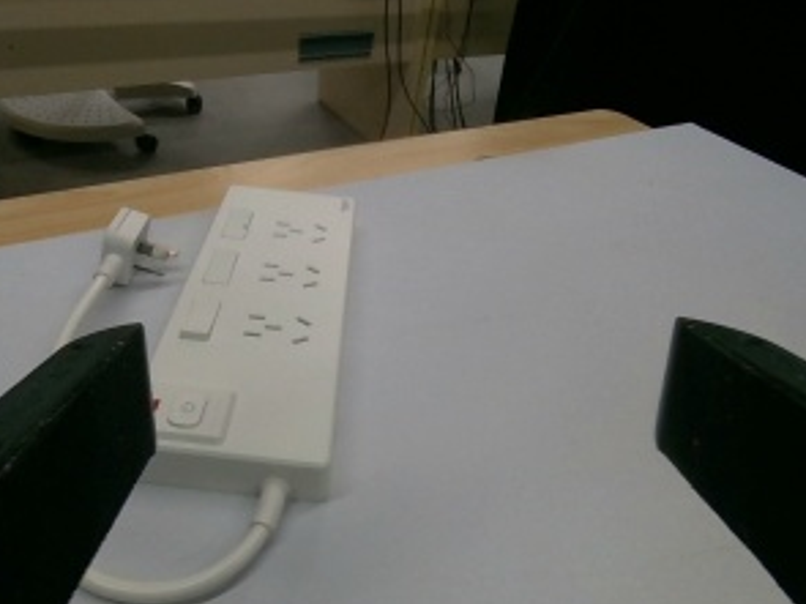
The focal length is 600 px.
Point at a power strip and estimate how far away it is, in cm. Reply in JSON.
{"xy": [247, 356], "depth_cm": 27.6}
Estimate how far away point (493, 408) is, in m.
0.299
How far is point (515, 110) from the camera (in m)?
1.539
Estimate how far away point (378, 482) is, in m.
0.261
